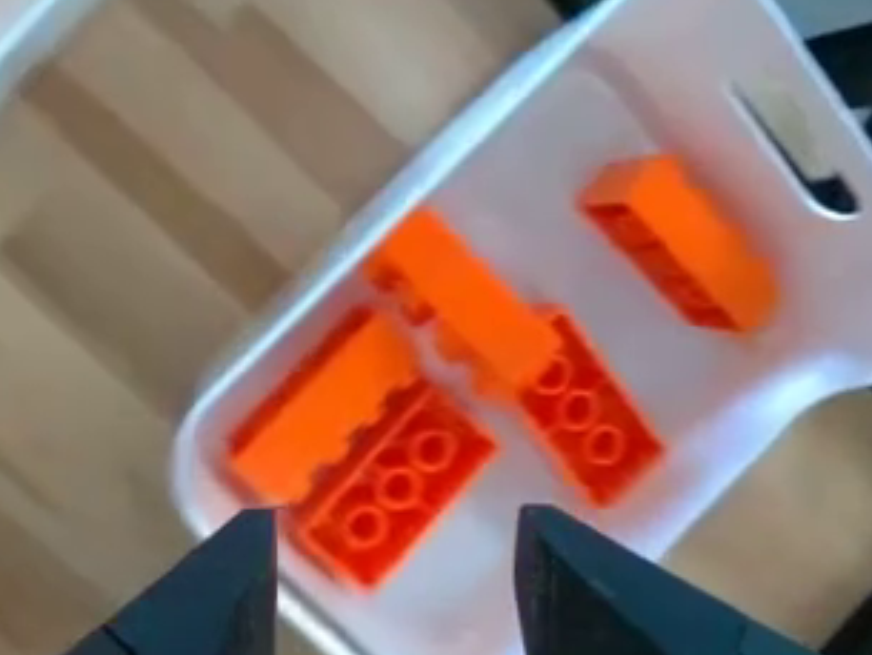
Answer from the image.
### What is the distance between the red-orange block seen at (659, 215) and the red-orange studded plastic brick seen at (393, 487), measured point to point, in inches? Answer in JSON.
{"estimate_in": 5}

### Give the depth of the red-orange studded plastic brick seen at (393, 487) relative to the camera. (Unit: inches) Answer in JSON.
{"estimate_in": 12}

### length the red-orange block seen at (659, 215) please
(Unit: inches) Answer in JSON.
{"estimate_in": 3}

